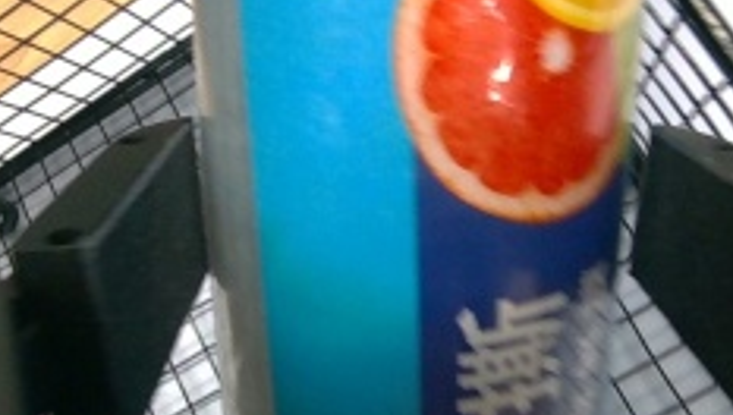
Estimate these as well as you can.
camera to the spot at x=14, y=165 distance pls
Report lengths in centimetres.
24.5 centimetres.

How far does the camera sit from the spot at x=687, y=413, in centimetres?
17.7 centimetres.

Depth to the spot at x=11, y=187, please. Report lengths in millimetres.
245 millimetres.

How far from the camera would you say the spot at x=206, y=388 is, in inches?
8.4 inches.

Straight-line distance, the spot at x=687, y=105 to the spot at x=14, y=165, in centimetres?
22.4 centimetres.

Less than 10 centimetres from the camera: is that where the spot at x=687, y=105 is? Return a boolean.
False

